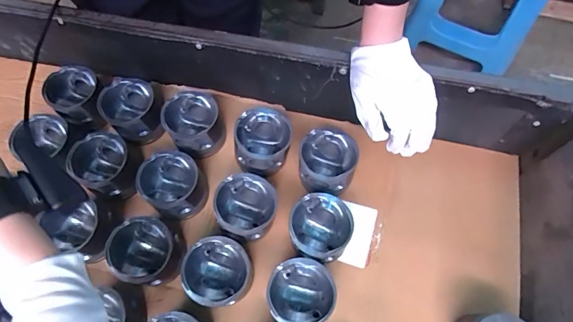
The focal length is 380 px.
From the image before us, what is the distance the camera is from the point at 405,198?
0.59m

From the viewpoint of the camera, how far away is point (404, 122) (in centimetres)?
46.3

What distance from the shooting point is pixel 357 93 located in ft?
1.55

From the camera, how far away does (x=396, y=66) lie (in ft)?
1.54

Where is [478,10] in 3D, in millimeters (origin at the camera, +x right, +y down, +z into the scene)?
(706, -554, 1385)

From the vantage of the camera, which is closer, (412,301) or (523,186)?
(412,301)

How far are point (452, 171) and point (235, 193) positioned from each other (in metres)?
0.34

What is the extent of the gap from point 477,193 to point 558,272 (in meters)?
0.16

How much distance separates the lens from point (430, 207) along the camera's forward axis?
579 mm

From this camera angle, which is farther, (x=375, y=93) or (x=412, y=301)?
(x=412, y=301)

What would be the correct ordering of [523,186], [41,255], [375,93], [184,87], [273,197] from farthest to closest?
[184,87] → [523,186] → [273,197] → [375,93] → [41,255]

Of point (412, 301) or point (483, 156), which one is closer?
point (412, 301)

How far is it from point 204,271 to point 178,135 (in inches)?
7.87

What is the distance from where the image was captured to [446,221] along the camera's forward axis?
0.57 metres

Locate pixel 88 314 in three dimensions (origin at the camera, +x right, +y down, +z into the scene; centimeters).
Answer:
(-16.0, 12.4, 30.4)

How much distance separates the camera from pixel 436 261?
0.55 m

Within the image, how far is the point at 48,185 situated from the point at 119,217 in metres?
0.23

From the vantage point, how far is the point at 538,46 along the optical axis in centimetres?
125.9

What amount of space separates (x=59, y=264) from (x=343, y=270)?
36.9cm

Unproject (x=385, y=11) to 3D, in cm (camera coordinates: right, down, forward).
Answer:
(11.2, -17.0, 42.6)

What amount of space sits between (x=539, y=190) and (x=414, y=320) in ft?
0.83

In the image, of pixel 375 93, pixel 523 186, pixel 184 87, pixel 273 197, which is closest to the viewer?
pixel 375 93

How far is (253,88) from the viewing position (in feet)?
2.06
